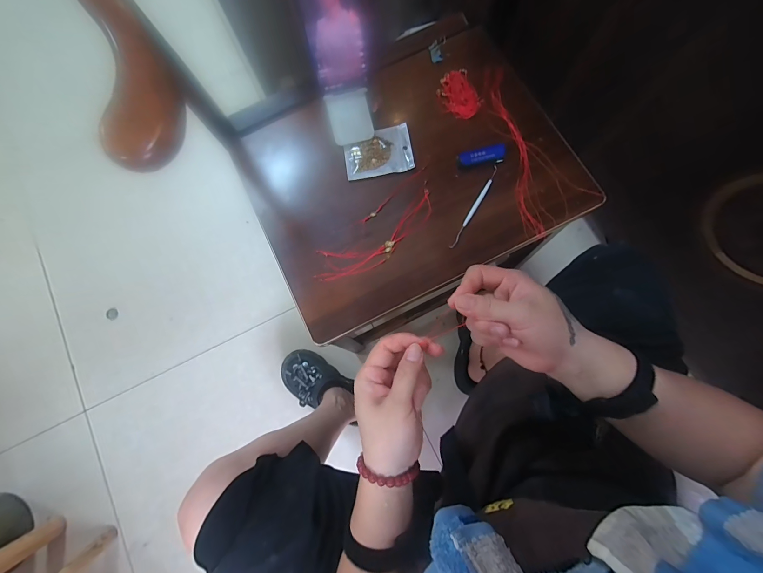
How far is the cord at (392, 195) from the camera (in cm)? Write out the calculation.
Endpoints: (364, 222), (425, 166)
Physical size ≈ 12.9 cm
Size in pixels = sqrt((425 - 364)^2 + (222 - 166)^2) = 83 px
Focal length ≈ 320 px
Distance from the camera = focal length * physical size / size in pixels = 320 * 12.9 / 83 = 49.7 cm
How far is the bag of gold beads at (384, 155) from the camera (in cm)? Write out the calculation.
Endpoints: (344, 160), (412, 146)
Physical size ≈ 10.9 cm
Size in pixels = sqrt((412 - 344)^2 + (160 - 146)^2) = 69 px
Distance from the camera = focal length * physical size / size in pixels = 320 * 10.9 / 69 = 50.6 cm
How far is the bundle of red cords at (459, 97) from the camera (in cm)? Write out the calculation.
Endpoints: (447, 73), (469, 118)
Physical size ≈ 8.2 cm
Size in pixels = sqrt((469 - 447)^2 + (118 - 73)^2) = 50 px
Distance from the camera = focal length * physical size / size in pixels = 320 * 8.2 / 50 = 52.5 cm
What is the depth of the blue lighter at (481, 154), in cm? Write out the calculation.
Endpoints: (457, 161), (506, 151)
Physical size ≈ 7.7 cm
Size in pixels = sqrt((506 - 457)^2 + (161 - 151)^2) = 50 px
Distance from the camera = focal length * physical size / size in pixels = 320 * 7.7 / 50 = 49.3 cm
